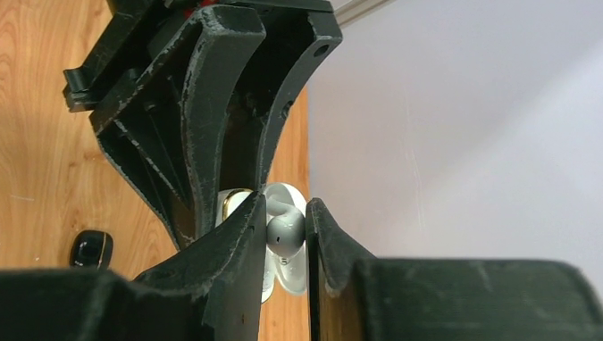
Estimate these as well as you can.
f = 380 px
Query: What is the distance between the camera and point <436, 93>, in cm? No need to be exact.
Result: Close to 65 cm.
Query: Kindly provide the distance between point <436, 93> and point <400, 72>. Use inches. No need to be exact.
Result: It's about 3 in.
